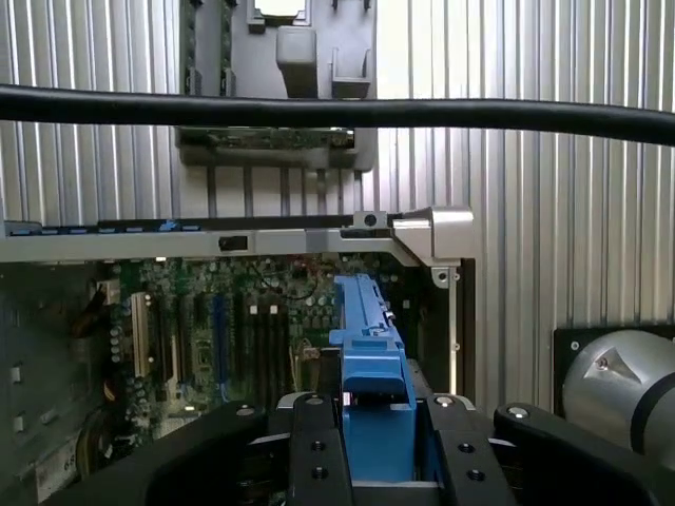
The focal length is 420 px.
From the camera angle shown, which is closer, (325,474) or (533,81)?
(325,474)

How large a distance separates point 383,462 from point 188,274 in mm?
369

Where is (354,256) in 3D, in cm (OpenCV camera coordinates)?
(1.9, -0.1, 44.2)

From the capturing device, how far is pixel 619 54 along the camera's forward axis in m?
0.455

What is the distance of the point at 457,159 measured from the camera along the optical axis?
45.3 centimetres

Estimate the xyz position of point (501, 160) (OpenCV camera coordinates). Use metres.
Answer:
(0.181, -0.107, 0.455)

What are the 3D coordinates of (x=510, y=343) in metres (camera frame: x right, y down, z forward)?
(0.197, 0.097, 0.469)

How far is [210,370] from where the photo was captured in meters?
0.445

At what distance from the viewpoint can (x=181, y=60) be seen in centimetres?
40.7

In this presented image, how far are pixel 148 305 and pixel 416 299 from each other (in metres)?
0.281

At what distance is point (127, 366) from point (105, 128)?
9.98 inches

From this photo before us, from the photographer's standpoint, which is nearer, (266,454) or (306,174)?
(266,454)

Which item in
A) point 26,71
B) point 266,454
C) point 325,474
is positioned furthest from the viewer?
point 26,71

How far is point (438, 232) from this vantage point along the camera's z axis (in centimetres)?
28.9

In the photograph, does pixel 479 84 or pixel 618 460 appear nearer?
pixel 618 460

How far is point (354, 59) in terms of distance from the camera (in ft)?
1.428

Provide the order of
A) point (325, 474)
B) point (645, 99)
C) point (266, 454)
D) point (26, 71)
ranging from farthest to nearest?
point (645, 99) → point (26, 71) → point (266, 454) → point (325, 474)

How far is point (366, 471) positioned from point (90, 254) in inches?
9.83

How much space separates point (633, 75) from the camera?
0.457m

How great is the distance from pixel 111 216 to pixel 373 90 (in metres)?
0.313

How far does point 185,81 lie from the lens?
404mm

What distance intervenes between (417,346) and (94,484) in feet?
1.311

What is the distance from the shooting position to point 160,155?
440mm
